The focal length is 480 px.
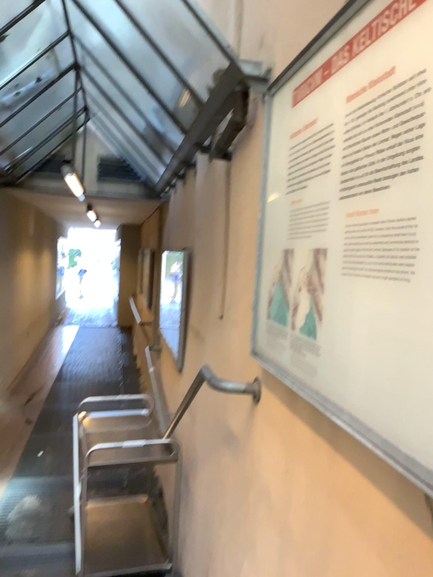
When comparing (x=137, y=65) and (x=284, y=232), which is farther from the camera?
(x=137, y=65)

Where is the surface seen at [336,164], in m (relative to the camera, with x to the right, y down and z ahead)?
(0.26, -0.27, 1.06)

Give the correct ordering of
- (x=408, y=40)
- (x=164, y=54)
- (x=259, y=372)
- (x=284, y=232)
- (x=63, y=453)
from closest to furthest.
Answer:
1. (x=408, y=40)
2. (x=284, y=232)
3. (x=259, y=372)
4. (x=164, y=54)
5. (x=63, y=453)

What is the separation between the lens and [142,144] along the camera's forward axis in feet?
12.4

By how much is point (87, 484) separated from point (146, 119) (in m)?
2.94

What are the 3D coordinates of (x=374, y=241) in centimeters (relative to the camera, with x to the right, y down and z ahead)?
(29, -9, 90)

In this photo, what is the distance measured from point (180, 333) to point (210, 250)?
98cm

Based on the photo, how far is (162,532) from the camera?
3.15 m

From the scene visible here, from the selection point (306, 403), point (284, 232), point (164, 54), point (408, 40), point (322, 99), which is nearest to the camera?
point (408, 40)

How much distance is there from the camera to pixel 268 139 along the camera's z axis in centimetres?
153

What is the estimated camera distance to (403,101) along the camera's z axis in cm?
82

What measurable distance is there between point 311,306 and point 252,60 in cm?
121

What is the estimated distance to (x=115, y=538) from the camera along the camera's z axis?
2949mm

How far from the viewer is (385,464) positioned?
0.89 meters

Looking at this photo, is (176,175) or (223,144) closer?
(223,144)

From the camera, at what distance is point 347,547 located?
102 cm

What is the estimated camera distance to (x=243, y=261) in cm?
199

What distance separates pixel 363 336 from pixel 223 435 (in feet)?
4.51

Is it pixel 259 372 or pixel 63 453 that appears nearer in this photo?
pixel 259 372

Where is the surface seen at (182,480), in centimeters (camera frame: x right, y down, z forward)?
(-21, 119, 295)

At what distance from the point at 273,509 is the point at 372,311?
87 cm

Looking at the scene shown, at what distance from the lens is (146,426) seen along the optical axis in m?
3.39

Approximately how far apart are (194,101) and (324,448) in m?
1.80
